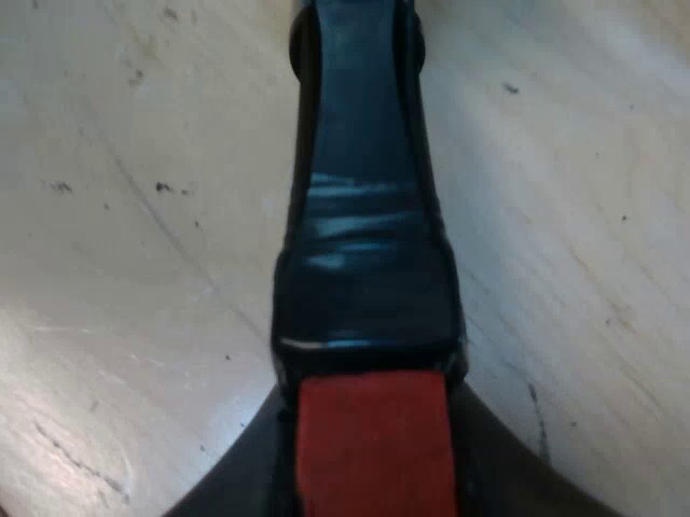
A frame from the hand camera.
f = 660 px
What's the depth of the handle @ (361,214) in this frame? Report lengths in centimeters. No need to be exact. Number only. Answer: 10
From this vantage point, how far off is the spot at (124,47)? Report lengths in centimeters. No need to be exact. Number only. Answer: 20
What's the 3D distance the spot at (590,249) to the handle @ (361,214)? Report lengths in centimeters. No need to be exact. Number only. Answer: 11
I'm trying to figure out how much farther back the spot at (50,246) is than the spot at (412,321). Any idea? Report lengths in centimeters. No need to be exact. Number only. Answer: 9
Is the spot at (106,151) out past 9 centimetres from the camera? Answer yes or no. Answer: Yes.
